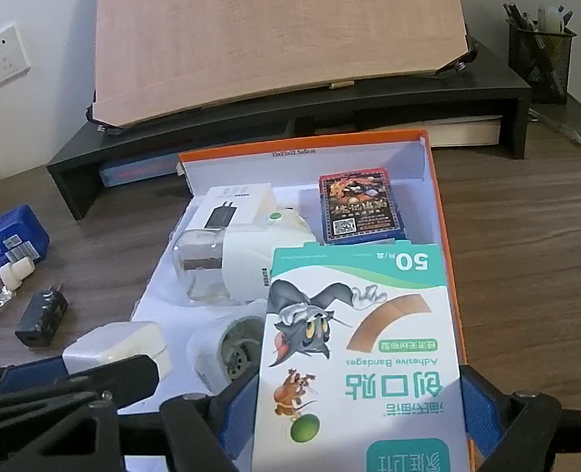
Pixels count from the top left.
What's the distance between the bandage box located at <363, 376> and the card deck located at <361, 209>? Measure in mm. Roughly 204 millimeters.
Can you tell how far the card deck located at <361, 209> is from the camera? Measure in mm. Roughly 317 millimeters.
Tell me how far into the scene the bandage box located at <363, 376> sits, measured from the camera. Measure in mm. Roughly 125 millimeters.
camera to the spot at pixel <85, 417> distance pls
Measure in mm. Roughly 80 millimeters.
